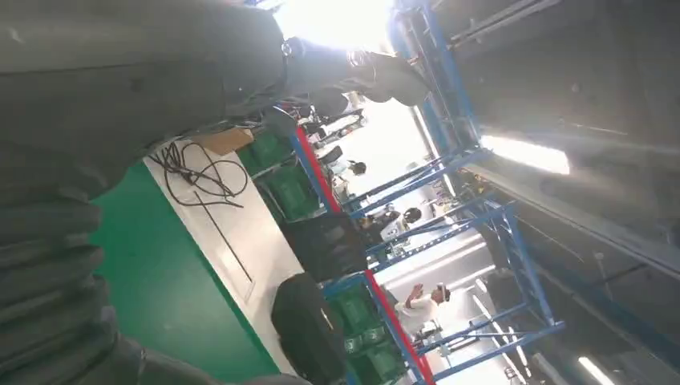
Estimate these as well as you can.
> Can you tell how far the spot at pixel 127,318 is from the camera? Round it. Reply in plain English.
The spot at pixel 127,318 sits about 17 inches away.
